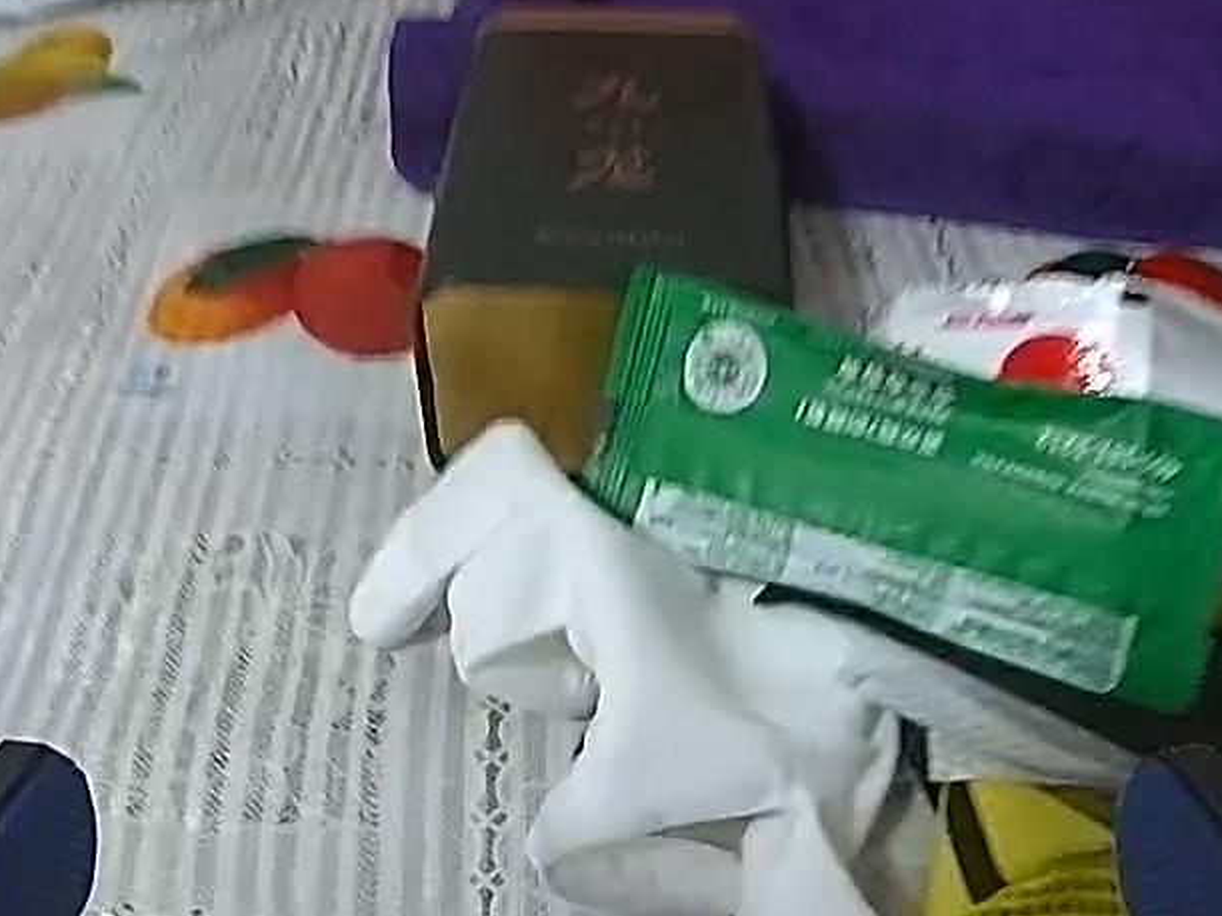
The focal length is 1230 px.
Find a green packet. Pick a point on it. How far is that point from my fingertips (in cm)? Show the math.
Where the fingertips would meet: at (608, 724), depth ≈ 13.1 cm
Green packet: at (1035, 527), depth ≈ 21.3 cm
Forward = object depth − fingertip depth = 21.3 − 13.1 = 8.2 cm
Right of the fingertips ≈ 7.7 cm
Down from the fingertips ≈ -1.3 cm
Straight-line distance = √(forward² + right² + down²) = √(8.2² + 7.7² + (-1.3)²) = 11.3 cm
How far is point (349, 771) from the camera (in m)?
0.23
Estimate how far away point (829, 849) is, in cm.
19.5
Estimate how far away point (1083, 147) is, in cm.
34.6
